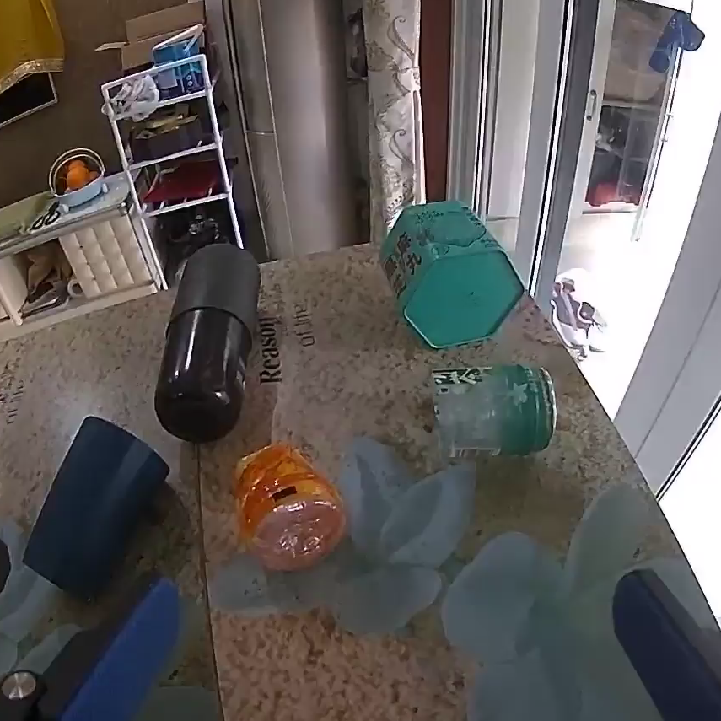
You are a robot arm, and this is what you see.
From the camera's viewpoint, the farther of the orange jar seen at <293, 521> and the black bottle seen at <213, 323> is the black bottle.
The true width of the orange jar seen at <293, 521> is 6.1 centimetres.
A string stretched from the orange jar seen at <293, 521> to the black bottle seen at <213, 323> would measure 18.0 centimetres.
